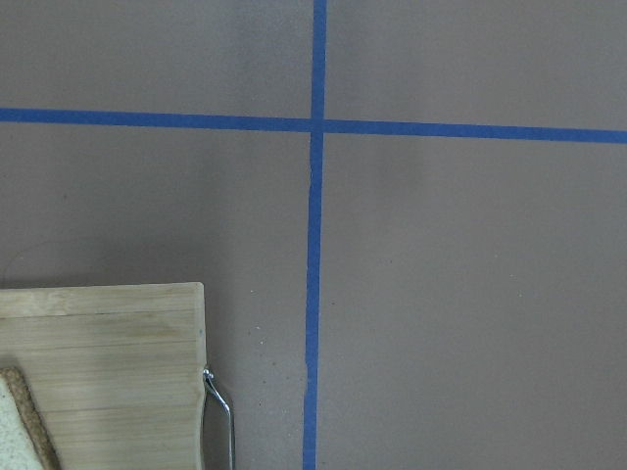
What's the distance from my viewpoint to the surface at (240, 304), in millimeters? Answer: Close to 353 millimeters.
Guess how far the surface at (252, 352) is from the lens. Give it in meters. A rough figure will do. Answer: Its depth is about 0.35 meters.
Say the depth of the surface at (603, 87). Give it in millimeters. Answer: Around 379 millimeters.
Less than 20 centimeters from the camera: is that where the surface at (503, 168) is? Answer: Nope.
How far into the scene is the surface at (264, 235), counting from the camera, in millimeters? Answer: I'd say 355 millimeters.
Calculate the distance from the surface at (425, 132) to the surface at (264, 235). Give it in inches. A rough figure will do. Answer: It comes to 6 inches.
